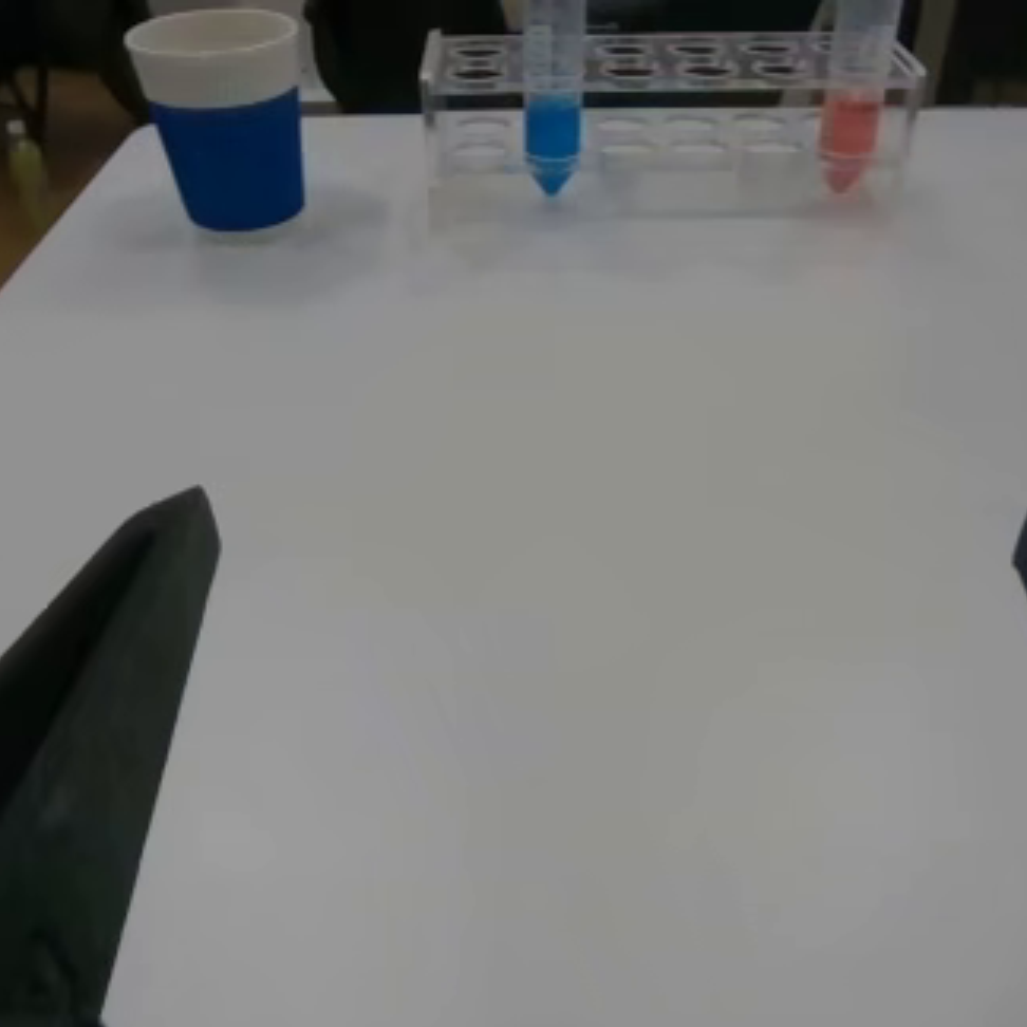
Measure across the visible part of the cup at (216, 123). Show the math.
Actual span: about 6.5 cm
Edges: (156, 128), (299, 118)
Span in the image = sqrt((299 - 156)^2 + (128 - 118)^2) = 143 px
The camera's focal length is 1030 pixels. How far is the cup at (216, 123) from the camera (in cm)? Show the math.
Distance = focal length * actual span / span in the image = 1030 * 6.5 / 143 = 46.8 cm
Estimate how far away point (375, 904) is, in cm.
23.9
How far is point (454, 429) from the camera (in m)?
0.382
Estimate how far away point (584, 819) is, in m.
0.255
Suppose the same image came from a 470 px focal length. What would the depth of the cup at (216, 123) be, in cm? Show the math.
Distance = focal length * actual span / span in the image = 470 * 6.5 / 143 = 21.4 cm
